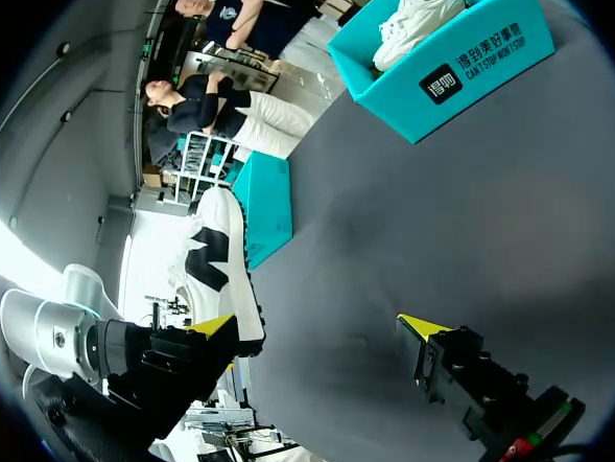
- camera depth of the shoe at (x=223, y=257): 278 mm.
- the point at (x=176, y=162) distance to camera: 3337 mm.
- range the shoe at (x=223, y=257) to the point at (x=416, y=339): 257 mm.
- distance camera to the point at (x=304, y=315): 524 mm.
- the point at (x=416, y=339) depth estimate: 74 mm.
